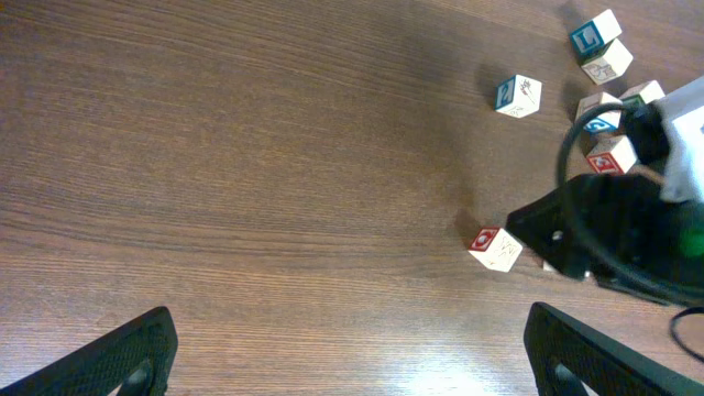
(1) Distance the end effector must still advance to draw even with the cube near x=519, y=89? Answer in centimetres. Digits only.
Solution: 28.9
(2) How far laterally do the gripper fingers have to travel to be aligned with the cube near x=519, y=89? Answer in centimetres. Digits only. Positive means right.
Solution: 16.4
